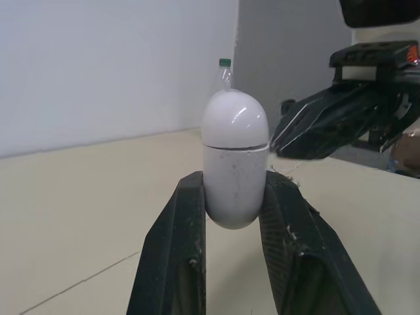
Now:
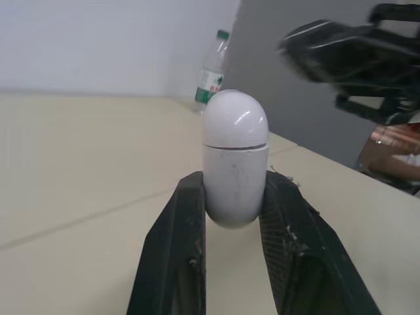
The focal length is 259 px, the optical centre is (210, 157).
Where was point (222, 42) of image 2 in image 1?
[225, 69]
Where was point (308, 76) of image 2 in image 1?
moved
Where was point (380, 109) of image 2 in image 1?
moved
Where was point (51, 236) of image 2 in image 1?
[92, 279]
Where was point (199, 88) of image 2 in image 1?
hidden
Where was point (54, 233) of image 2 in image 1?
[94, 276]
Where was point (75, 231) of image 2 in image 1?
[113, 271]
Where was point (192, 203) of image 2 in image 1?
on the gripper
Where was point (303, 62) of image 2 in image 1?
moved
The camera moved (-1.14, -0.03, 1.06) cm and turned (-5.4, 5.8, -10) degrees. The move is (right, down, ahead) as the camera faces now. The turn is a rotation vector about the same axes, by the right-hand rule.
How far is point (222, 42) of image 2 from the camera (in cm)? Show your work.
Same point in image 1: (225, 69)
Lens distortion: small
Without the rotation = (225, 69) rotated by (5.4, -5.8, 10) degrees = (217, 43)
Disparity in x = 217 - 222 = -5 px, too small to triangulate
Estimated depth ≈ 67.8 cm
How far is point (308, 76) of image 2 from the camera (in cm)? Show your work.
Same point in image 1: it moved, so can't triangulate
Estimated depth ≈ 11.6 cm
